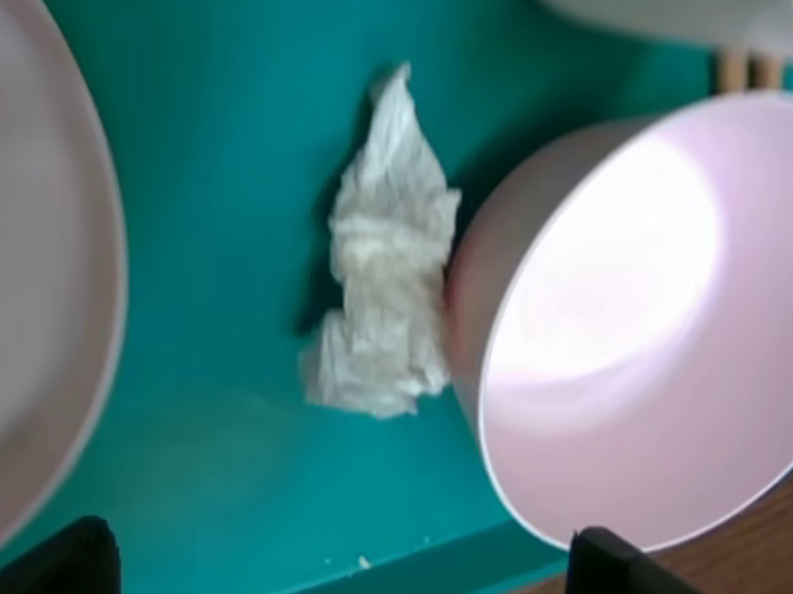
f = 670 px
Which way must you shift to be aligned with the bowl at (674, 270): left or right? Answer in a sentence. For the bowl at (674, 270), it's right.
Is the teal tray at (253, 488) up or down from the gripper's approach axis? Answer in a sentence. To aim directly at the teal tray at (253, 488), the end effector must shift, in its own frame, down.
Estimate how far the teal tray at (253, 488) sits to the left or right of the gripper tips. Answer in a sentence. That's 2.6 centimeters to the left.
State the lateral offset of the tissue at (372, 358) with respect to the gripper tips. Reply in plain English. 0.7 centimeters to the right to line up with the tissue.
